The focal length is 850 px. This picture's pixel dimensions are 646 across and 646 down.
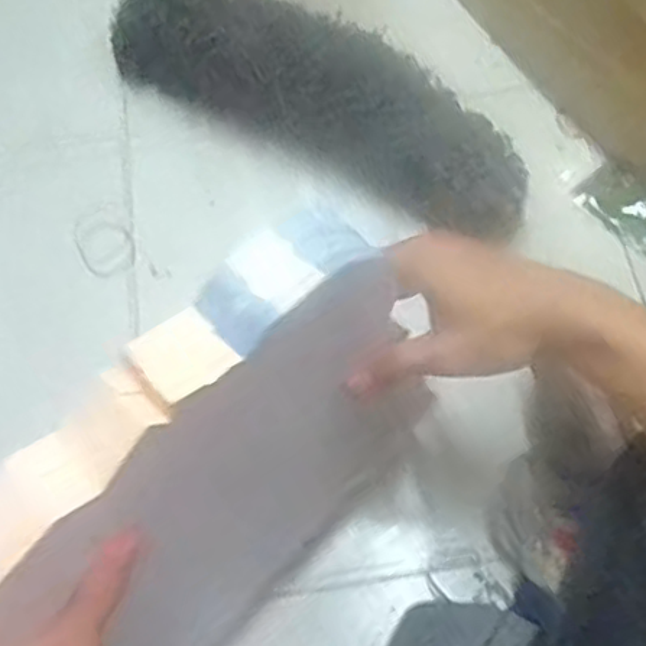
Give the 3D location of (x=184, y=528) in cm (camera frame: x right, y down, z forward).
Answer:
(-9.5, 14.0, 58.5)

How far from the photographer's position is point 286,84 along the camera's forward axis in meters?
0.688

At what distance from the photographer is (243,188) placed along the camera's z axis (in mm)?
716

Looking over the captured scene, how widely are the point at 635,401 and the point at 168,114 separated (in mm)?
507

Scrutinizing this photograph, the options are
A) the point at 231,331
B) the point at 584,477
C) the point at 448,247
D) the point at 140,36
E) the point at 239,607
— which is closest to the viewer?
the point at 231,331

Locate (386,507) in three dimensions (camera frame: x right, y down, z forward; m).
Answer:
(0.046, 0.134, 0.621)

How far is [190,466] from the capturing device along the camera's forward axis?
59.5 cm

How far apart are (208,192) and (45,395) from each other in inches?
8.36

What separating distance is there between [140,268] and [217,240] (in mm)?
67

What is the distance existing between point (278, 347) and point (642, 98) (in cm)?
34.2

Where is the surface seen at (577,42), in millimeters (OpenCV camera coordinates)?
(204, -225, 676)

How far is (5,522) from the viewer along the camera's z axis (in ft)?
1.138

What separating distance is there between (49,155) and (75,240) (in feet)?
0.300

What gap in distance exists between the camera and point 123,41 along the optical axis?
0.760 m

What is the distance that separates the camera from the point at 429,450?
0.629 m

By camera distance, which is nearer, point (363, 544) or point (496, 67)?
point (363, 544)

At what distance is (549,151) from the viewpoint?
0.724 m

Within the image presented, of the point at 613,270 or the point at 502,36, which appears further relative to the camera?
the point at 502,36

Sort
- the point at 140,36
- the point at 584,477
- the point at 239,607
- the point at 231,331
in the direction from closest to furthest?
the point at 231,331 < the point at 584,477 < the point at 239,607 < the point at 140,36

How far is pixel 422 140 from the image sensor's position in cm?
65.3

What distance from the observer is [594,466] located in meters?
0.505

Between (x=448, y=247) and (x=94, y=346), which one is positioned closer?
(x=448, y=247)

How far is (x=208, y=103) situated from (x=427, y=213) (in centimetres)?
21.9
